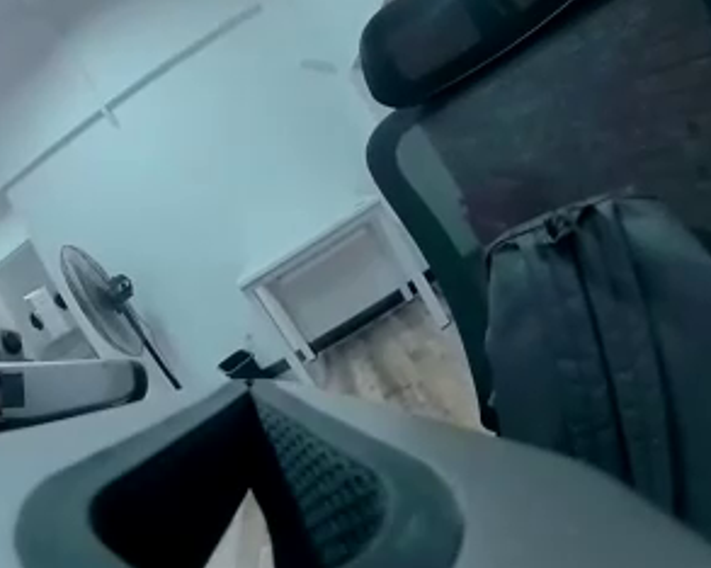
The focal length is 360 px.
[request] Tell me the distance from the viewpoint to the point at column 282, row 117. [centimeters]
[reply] About 196.8 cm.
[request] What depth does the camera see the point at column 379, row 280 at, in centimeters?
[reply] It's roughly 233.5 cm from the lens.
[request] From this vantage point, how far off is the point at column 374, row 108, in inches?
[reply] Close to 76.7 in.
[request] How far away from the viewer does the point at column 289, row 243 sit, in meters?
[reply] Depth: 2.167 m.
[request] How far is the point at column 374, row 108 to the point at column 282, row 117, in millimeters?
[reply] Looks like 545 mm.
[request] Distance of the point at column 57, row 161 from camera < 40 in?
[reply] No.
